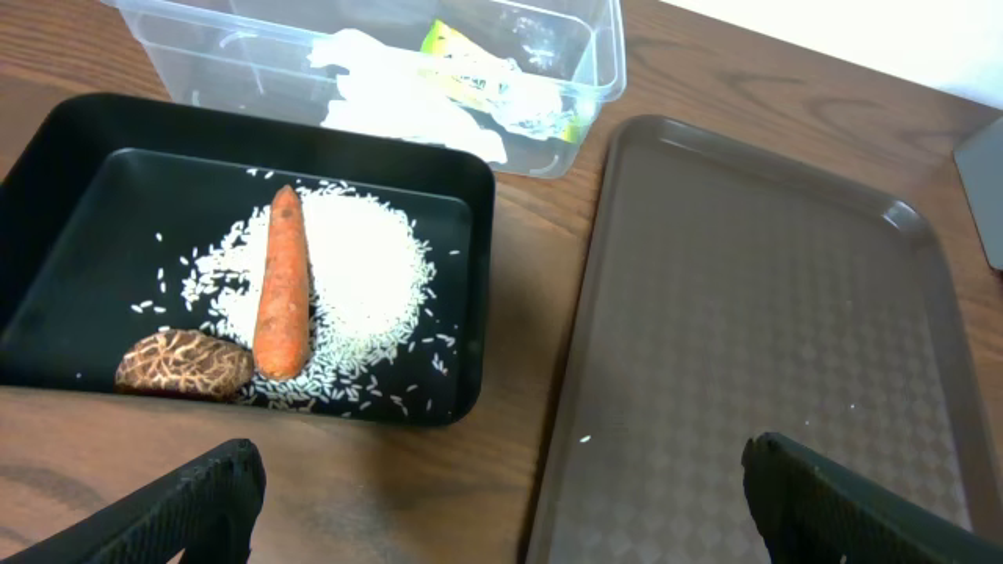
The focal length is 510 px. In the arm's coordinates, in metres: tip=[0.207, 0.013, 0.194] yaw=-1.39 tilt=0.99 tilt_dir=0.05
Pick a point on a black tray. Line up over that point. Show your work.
Black tray: pixel (130, 169)
Spot straight below the gripper: (423, 532)
Gap right in the picture ≈ -0.214 m
Gap up in the picture ≈ 0.212 m
Picture right, in the arm's axes = (cos(yaw), sin(yaw)) = (cos(-1.39), sin(-1.39)) = (0.180, -0.984)
Picture up, in the arm's axes = (-sin(yaw), cos(yaw)) = (0.984, 0.180)
Move = gap right * picture right + gap up * picture up = -0.214 * (0.180, -0.984) + 0.212 * (0.984, 0.180) = (0.170, 0.249) m
Target = tip + move = (0.207, 0.013) + (0.170, 0.249) = (0.377, 0.262) m
Distance to move = sqrt(0.170^2 + 0.249^2) = 0.301 m
Lined up to begin with (within 0.02 m)? 0.301 >= 0.02, so no
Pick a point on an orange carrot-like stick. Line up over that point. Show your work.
Orange carrot-like stick: pixel (284, 307)
Spot straight below the gripper: (423, 532)
Gap right in the picture ≈ -0.089 m
Gap up in the picture ≈ 0.109 m
Picture right, in the arm's axes = (cos(yaw), sin(yaw)) = (cos(-1.39), sin(-1.39)) = (0.180, -0.984)
Picture up, in the arm's axes = (-sin(yaw), cos(yaw)) = (0.984, 0.180)
Move = gap right * picture right + gap up * picture up = -0.089 * (0.180, -0.984) + 0.109 * (0.984, 0.180) = (0.091, 0.107) m
Target = tip + move = (0.207, 0.013) + (0.091, 0.107) = (0.298, 0.120) m
Distance to move = sqrt(0.091^2 + 0.107^2) = 0.140 m
Lined up to begin with (within 0.02 m)? 0.140 >= 0.02, so no
